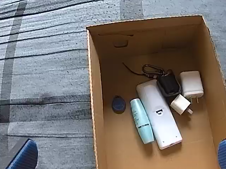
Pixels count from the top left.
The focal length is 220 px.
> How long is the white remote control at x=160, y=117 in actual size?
It's about 13.4 cm long.
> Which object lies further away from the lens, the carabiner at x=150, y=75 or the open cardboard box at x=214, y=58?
The carabiner, it's more distant.
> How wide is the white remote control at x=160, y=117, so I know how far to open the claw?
I'd say 4.4 cm.
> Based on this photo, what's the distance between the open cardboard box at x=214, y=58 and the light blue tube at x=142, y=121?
roughly 17.3 cm
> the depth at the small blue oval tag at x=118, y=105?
The small blue oval tag at x=118, y=105 sits about 43.2 cm away.
